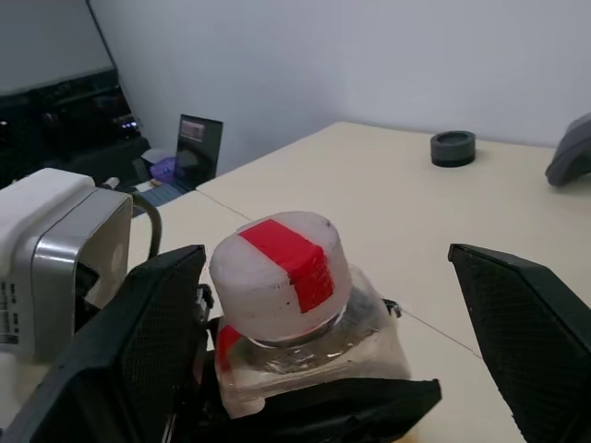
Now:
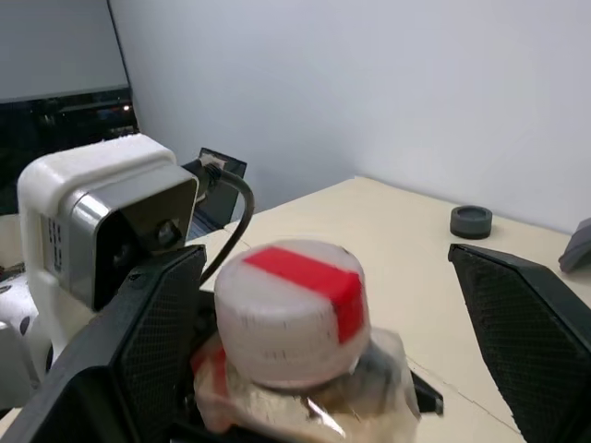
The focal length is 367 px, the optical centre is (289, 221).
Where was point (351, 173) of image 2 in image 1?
[331, 120]
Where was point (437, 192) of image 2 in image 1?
[420, 124]
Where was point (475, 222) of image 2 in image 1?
[456, 147]
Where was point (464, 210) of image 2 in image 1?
[444, 137]
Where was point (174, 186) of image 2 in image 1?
moved
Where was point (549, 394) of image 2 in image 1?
on the gripper
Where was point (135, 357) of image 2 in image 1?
on the gripper
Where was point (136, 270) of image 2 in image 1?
on the gripper
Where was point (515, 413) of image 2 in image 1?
on the gripper
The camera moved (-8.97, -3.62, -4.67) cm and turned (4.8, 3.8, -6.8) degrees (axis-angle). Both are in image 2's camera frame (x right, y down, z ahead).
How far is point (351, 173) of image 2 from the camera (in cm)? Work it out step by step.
In image 1: (331, 120)
Lens distortion: small
Corrected for the turn = (331, 120) rotated by (-4.8, -3.8, 6.8) degrees = (316, 157)
Disparity in x = 316 - 351 = -35 px
Pixels from centre = 316 - 289 = 27 px
Depth = (focal length * move right - pixels from centre * move ahead) / disparity = (367 * (-8.97) - 27 * (-4.67)) / (-35) = (-3291.99 - (-126.09)) / (-35) = -3165.9 / (-35) = 90.5 cm
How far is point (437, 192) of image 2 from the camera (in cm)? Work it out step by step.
In image 1: (420, 124)
Lens distortion: small
Corrected for the turn = (420, 124) rotated by (-4.8, -3.8, 6.8) degrees = (400, 172)
Disparity in x = 400 - 437 = -37 px
Pixels from centre = 400 - 289 = 111 px
Depth = (focal length * move right - pixels from centre * move ahead) / disparity = (367 * (-8.97) - 111 * (-4.67)) / (-37) = (-3291.99 - (-518.37)) / (-37) = -2773.62 / (-37) = 75.0 cm
